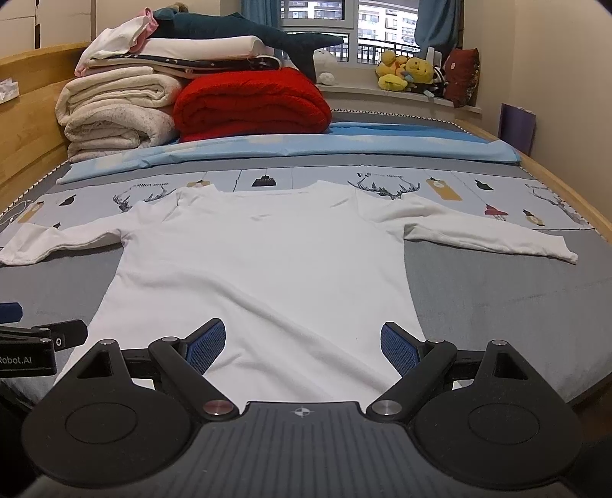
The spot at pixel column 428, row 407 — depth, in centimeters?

5.4 centimeters, roughly.

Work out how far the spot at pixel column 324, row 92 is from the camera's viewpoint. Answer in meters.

Roughly 1.324 meters from the viewpoint.

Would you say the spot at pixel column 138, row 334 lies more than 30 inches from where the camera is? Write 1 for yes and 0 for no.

0

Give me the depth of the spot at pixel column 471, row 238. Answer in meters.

0.476 meters.

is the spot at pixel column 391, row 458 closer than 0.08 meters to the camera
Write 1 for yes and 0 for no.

1

